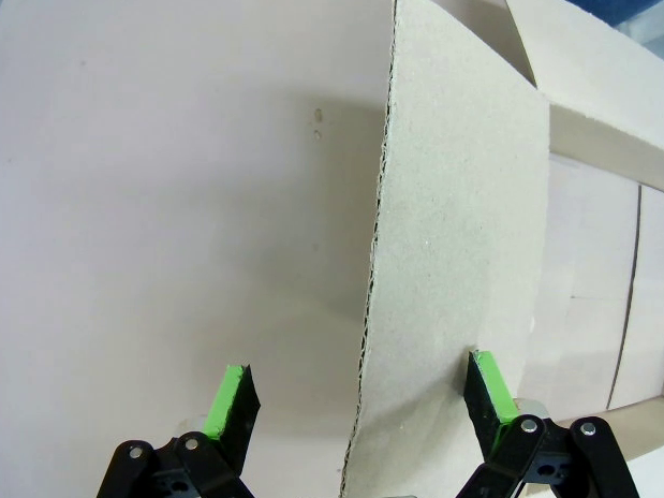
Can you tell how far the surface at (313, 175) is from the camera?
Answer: 26.5 centimeters
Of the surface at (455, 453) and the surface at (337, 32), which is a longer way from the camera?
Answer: the surface at (337, 32)
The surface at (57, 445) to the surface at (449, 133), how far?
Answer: 36.5 centimeters
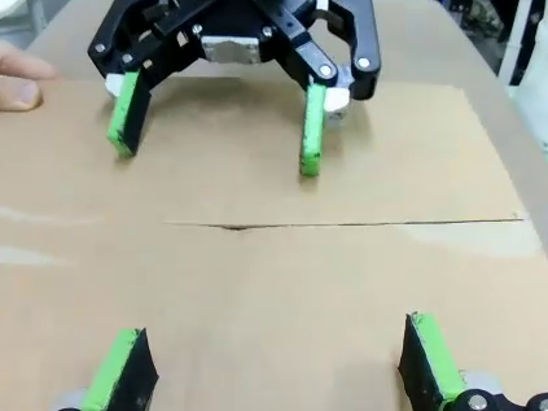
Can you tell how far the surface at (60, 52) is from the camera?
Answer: 51.9 centimeters
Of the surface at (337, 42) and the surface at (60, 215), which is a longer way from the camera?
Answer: the surface at (337, 42)
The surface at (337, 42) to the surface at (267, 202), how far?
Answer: 39.7 centimeters
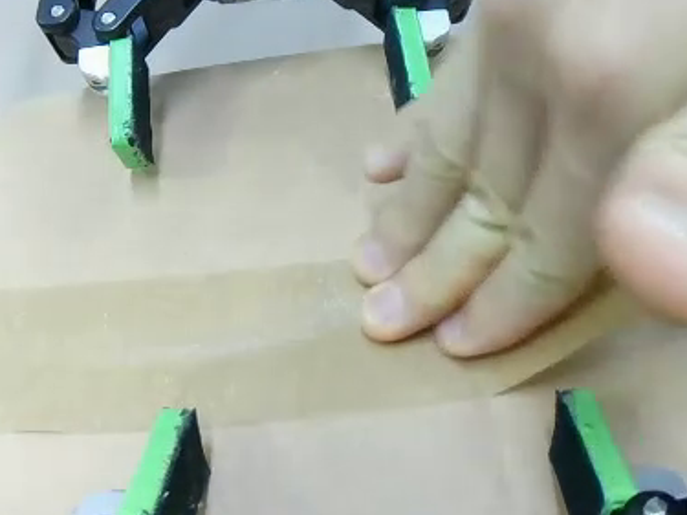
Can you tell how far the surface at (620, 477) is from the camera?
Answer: 10.4 centimeters
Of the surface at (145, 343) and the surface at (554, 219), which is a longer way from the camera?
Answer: the surface at (145, 343)
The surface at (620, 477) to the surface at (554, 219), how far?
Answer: 5.3 centimeters
